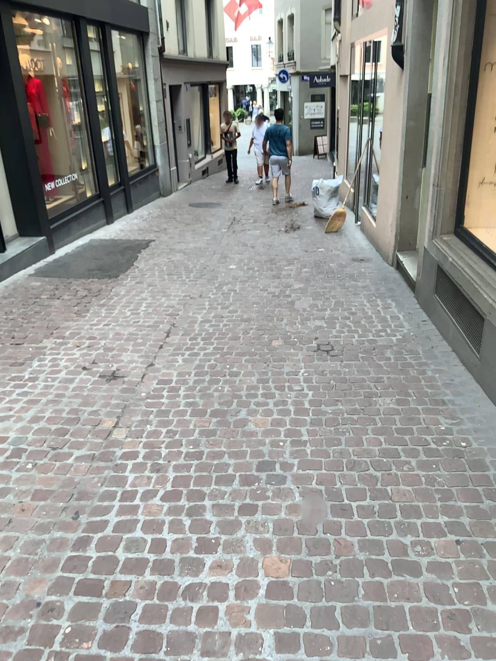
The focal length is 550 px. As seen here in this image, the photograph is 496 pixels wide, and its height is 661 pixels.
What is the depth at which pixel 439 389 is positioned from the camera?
3.32m

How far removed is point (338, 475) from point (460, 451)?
617mm

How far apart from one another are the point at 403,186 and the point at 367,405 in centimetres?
252

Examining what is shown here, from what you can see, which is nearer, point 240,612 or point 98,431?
point 240,612

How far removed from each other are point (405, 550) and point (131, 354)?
2.53 metres

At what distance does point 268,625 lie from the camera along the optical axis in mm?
1829

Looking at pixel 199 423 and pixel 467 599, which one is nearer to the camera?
pixel 467 599

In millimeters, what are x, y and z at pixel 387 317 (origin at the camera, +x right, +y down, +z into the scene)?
(1163, -47, 4574)

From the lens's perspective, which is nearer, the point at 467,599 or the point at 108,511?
the point at 467,599

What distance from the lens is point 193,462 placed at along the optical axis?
9.00 feet

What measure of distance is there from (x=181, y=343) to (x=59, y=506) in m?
1.92

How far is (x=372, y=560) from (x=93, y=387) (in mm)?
2149

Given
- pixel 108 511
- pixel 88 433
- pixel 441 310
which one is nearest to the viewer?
pixel 108 511

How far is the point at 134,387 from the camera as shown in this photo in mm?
3555

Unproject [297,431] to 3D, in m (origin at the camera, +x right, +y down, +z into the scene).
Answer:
(0.27, 0.58, 2.97)

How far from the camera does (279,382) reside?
11.6 ft

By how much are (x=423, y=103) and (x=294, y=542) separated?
3647 mm

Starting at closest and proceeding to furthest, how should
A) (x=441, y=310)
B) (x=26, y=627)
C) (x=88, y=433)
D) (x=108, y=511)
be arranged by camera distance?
1. (x=26, y=627)
2. (x=108, y=511)
3. (x=88, y=433)
4. (x=441, y=310)

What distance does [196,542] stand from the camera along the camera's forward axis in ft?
7.25

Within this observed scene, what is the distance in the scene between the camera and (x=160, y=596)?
196 cm

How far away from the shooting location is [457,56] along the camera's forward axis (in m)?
3.90

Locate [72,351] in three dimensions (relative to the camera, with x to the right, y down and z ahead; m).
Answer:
(-1.31, 0.21, 4.14)

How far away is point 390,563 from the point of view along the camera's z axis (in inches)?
80.5
